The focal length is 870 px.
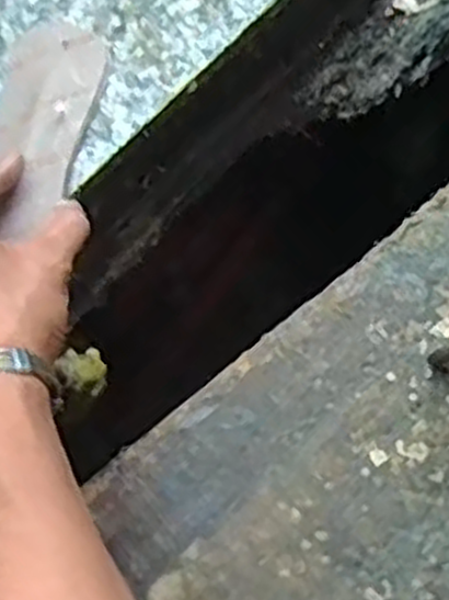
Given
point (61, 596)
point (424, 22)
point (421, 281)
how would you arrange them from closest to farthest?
point (61, 596) → point (421, 281) → point (424, 22)

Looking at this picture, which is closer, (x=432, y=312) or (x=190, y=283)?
(x=432, y=312)

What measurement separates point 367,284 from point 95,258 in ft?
0.562

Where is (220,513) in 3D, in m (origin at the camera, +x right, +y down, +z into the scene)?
(-0.002, 0.123, 0.499)

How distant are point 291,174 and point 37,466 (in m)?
0.674

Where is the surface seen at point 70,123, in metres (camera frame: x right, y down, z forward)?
(-0.086, -0.098, 0.488)

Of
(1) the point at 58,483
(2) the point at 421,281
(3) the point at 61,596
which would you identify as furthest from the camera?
(2) the point at 421,281

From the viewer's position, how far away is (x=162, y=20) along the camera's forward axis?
51.3cm

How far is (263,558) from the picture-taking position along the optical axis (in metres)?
0.483

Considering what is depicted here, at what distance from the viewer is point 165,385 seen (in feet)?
3.413

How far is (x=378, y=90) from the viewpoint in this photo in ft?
1.999

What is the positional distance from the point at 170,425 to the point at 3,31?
25.2 centimetres

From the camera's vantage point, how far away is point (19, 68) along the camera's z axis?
0.503m

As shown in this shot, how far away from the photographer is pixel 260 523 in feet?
1.610

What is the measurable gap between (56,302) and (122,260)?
0.155m

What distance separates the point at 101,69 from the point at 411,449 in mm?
282

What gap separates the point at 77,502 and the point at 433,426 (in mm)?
238

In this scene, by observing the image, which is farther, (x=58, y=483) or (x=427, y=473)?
(x=427, y=473)

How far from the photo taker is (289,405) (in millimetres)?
518

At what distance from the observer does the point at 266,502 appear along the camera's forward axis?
1.631ft

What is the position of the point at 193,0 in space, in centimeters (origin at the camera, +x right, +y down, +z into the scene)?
(-1.8, -17.6, 51.5)

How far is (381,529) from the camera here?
48.5cm

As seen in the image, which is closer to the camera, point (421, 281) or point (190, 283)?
point (421, 281)
